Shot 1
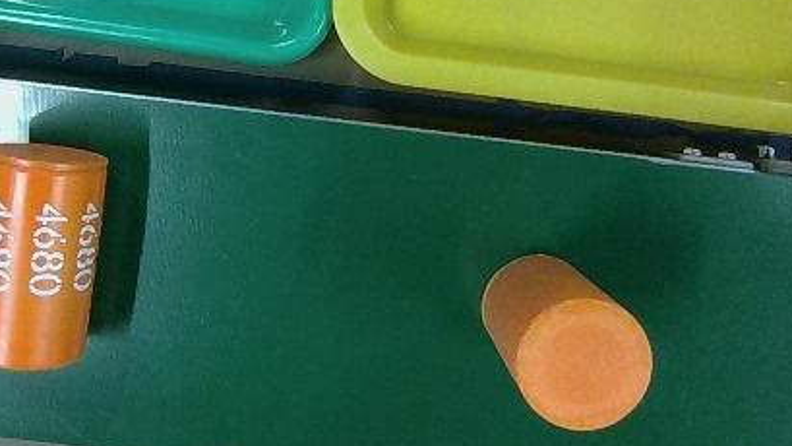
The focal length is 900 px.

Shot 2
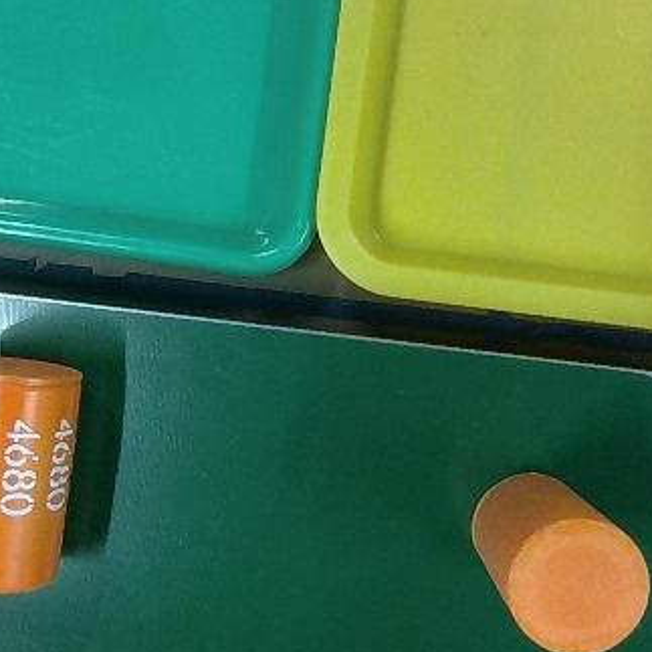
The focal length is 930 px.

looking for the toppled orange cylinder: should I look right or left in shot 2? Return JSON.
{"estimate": "right"}
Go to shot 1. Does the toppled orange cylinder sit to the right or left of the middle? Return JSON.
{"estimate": "right"}
